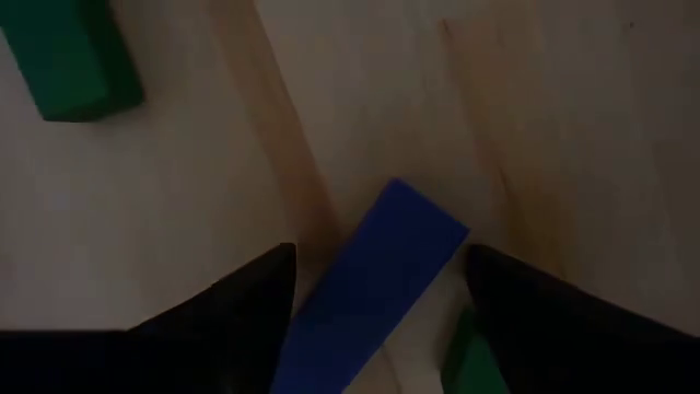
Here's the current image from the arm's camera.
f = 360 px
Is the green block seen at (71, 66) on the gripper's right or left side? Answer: left
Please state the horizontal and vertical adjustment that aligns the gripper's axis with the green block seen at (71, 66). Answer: left: 86 mm / up: 57 mm
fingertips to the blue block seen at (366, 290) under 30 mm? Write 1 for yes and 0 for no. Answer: 1
